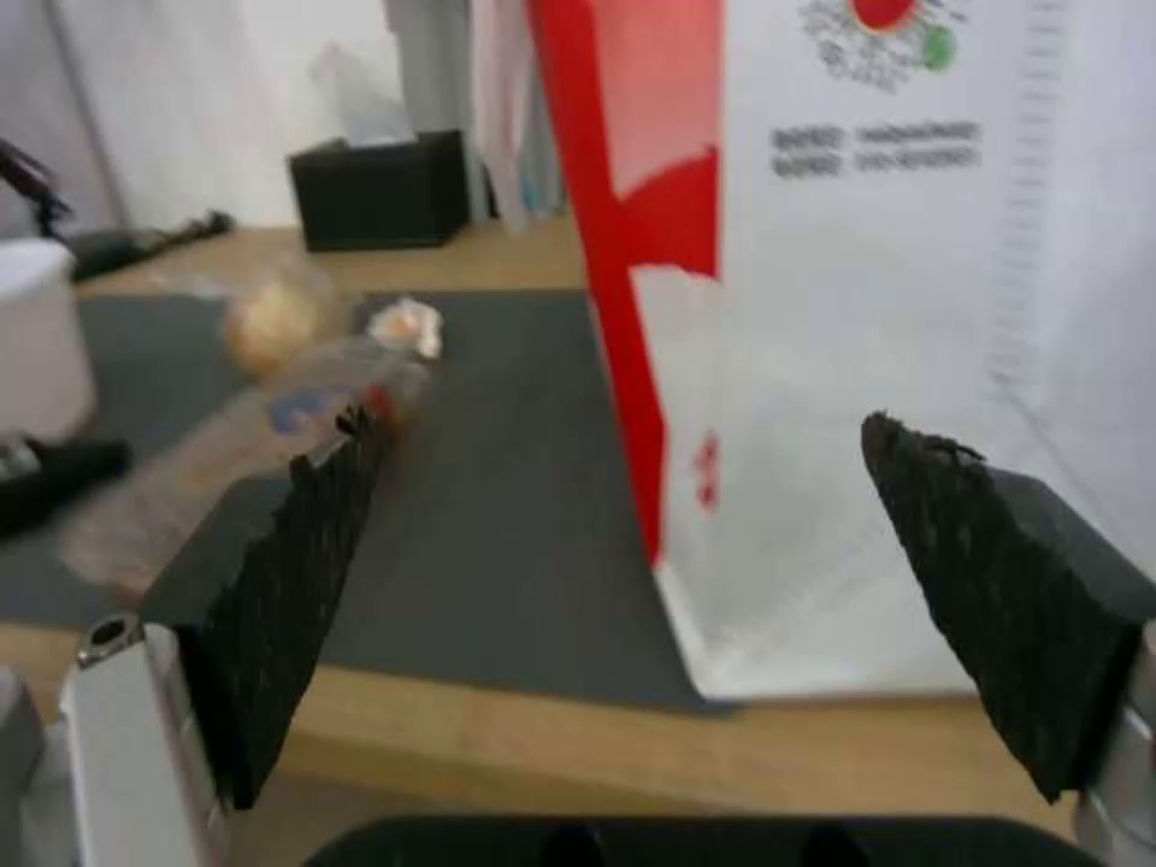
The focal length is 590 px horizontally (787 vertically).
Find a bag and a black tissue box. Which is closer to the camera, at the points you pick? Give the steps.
Bag: at (853, 208), depth ≈ 17.5 cm
Black tissue box: at (383, 196), depth ≈ 76.3 cm
Comparison: 17.5 < 76.3
Answer: bag
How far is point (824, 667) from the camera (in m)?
0.225
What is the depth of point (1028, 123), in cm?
16.1
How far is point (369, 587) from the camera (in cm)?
30.8
